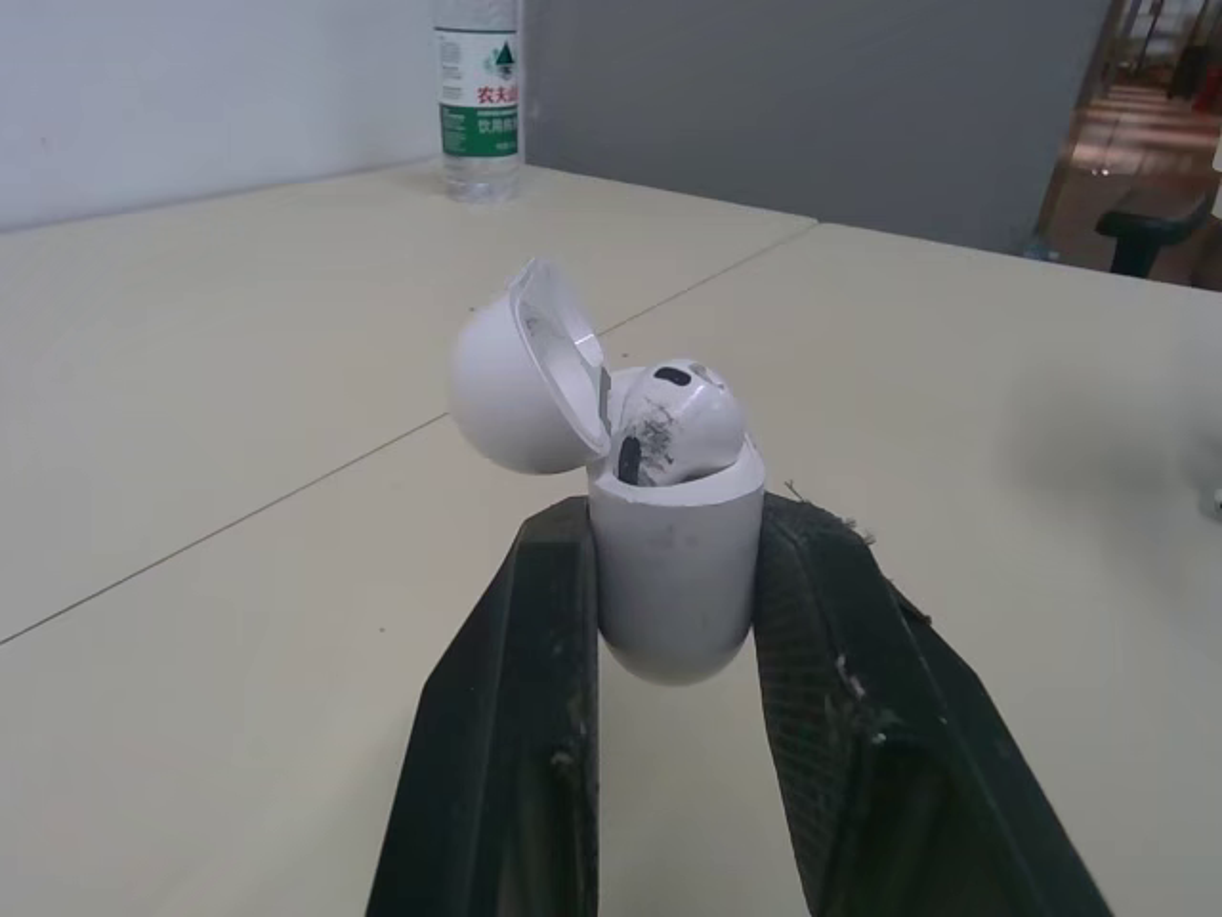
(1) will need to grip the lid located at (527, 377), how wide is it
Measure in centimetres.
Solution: 1.6
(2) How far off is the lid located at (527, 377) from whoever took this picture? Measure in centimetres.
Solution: 7.3
